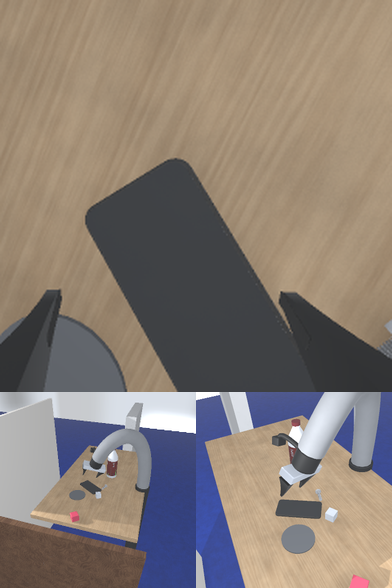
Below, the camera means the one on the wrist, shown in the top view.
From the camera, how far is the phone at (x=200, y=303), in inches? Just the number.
7.9

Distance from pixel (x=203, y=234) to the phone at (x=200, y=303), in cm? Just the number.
3.7

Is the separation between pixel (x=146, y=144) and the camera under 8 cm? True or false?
false

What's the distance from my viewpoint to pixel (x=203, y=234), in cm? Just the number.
19.7

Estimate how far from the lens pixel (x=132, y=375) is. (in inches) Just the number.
8.5

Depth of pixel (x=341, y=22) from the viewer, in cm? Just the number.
19.0

